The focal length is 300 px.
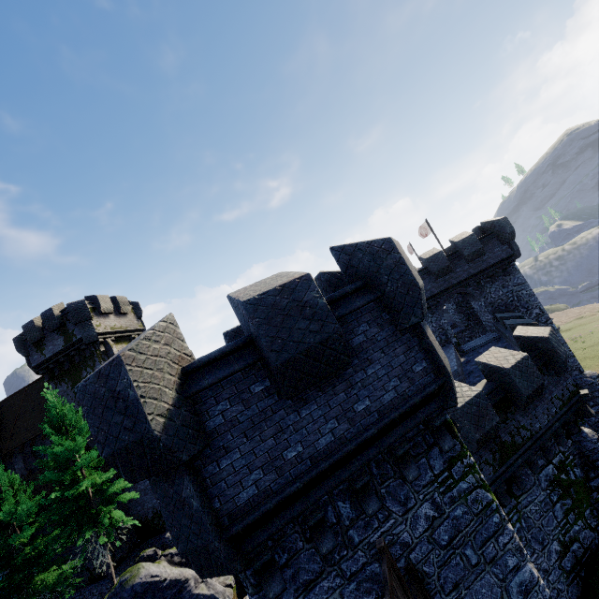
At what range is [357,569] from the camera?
5.20m

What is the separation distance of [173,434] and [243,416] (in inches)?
43.4

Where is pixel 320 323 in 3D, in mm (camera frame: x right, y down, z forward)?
(365, 414, 5191)

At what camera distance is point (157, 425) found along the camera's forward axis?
4188 mm

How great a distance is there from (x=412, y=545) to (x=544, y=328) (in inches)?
526

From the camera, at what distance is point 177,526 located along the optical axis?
4.57m

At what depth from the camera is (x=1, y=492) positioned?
19.2 meters

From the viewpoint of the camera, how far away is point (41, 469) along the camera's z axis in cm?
2425

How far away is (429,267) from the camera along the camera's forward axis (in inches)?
889

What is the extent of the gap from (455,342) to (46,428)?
28145 millimetres

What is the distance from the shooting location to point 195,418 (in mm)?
4711

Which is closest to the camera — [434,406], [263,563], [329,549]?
[263,563]

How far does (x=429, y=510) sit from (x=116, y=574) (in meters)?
26.4

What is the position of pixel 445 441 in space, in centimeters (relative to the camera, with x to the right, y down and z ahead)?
(296, 289, 610)

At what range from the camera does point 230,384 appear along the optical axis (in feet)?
16.5

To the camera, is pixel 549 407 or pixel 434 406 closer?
pixel 434 406

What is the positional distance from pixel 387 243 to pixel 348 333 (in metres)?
1.98

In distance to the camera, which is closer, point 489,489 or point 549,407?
point 489,489

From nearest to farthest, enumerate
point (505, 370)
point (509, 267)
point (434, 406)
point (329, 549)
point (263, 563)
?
point (263, 563) → point (329, 549) → point (434, 406) → point (505, 370) → point (509, 267)

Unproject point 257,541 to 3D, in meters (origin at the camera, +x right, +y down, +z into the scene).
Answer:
(-0.64, 3.71, 4.59)

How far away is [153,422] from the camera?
4152mm

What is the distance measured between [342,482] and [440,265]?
67.3 feet

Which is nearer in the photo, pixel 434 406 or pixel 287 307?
pixel 287 307
